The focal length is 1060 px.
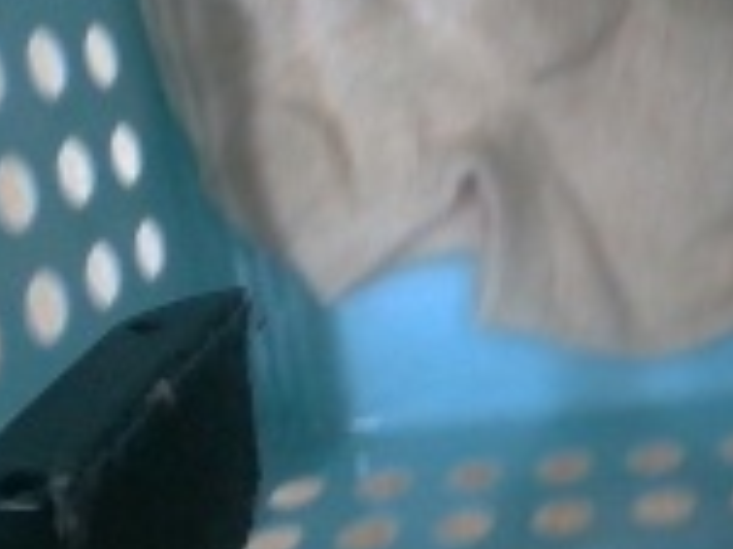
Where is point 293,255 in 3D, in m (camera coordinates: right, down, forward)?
(-0.011, -0.003, 0.182)

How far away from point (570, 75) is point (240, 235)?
6.1 cm

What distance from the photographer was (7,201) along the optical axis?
14.0 cm

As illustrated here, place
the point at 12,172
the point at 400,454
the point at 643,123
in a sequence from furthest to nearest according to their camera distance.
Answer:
1. the point at 400,454
2. the point at 643,123
3. the point at 12,172

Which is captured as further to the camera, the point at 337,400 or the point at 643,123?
the point at 337,400

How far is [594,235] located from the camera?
17.3 centimetres

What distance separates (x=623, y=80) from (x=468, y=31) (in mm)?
26

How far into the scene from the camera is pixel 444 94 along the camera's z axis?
169 millimetres

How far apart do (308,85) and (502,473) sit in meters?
0.071

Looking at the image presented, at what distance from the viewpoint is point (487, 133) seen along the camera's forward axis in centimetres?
16.8

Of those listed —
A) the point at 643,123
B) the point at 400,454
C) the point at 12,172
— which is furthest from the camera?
the point at 400,454

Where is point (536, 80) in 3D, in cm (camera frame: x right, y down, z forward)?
(2.7, -3.1, 16.7)

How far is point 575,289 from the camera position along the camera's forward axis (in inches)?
6.85

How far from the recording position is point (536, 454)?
17.8 cm

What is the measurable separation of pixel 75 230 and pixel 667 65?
9.2cm

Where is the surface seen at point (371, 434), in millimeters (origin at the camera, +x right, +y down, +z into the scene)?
(2, 29, 195)

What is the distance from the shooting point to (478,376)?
18.7 centimetres

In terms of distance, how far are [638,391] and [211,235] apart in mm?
79

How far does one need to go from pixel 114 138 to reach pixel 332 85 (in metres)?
0.034

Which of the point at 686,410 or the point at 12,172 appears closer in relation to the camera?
the point at 12,172

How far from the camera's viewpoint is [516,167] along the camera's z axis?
169 millimetres

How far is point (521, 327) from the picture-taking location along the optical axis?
6.93 inches

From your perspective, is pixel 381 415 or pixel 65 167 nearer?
pixel 65 167
